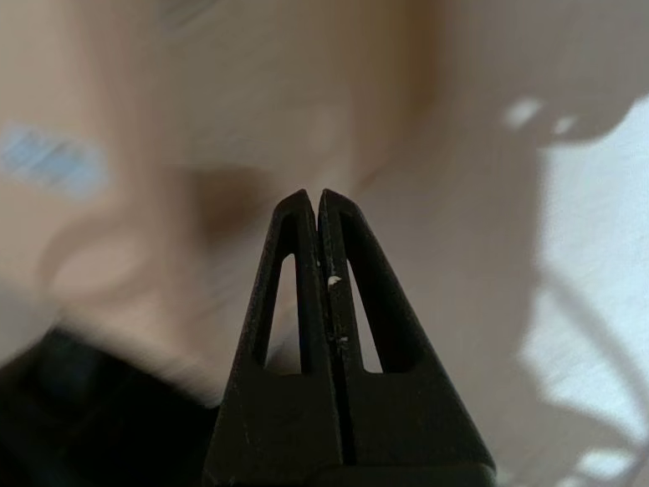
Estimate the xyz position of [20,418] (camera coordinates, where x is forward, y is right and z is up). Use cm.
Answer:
(29.7, -17.6, -10.2)

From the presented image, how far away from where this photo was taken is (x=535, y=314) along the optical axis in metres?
0.282

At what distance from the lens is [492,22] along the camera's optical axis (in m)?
0.209

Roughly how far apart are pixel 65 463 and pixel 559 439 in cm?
27.7

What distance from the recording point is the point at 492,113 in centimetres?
23.1

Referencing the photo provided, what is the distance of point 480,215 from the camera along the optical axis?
0.863ft

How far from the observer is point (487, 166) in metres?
0.246

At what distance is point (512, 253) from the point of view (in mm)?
266

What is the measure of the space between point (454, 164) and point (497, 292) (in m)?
0.075

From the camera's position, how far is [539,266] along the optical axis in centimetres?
26.4

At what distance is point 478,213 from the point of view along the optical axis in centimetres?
26.3

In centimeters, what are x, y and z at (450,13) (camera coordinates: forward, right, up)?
(21.4, 4.9, 9.0)

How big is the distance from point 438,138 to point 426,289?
0.307 ft

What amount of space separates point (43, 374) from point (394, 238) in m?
0.240

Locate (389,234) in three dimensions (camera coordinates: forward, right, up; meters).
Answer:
(0.294, 0.034, 0.005)

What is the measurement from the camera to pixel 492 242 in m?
0.269
